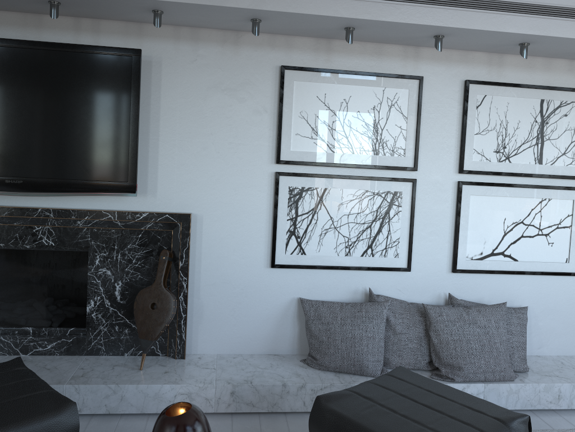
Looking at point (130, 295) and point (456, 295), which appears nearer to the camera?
point (130, 295)

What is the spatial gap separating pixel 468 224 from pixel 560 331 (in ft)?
2.88

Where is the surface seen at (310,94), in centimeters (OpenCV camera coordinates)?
(13, -54, 268)

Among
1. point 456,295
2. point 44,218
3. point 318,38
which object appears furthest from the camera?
point 456,295

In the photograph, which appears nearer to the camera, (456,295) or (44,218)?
(44,218)

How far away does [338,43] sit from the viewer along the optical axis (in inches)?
106

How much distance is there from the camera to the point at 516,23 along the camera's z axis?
2.41m

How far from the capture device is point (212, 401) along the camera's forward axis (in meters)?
2.33

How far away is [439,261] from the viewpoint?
284 cm

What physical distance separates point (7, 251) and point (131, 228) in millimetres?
647

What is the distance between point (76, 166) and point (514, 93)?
2395 millimetres

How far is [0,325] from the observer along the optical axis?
258 cm

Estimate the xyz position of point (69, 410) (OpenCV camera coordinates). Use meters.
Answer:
(-0.71, 0.70, 1.63)

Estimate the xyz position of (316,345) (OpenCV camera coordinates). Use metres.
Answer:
(0.15, 0.77, 2.59)

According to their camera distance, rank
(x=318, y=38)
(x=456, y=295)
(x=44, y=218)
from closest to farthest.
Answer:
(x=44, y=218) < (x=318, y=38) < (x=456, y=295)

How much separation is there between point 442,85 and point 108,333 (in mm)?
2250

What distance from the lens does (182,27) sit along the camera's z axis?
259 centimetres

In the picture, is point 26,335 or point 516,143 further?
point 516,143

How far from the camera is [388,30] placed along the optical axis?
2471mm

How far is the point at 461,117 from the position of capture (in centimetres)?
281

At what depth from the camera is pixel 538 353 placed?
2948mm

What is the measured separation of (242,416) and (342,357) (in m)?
0.57

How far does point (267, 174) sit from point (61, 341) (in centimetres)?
138
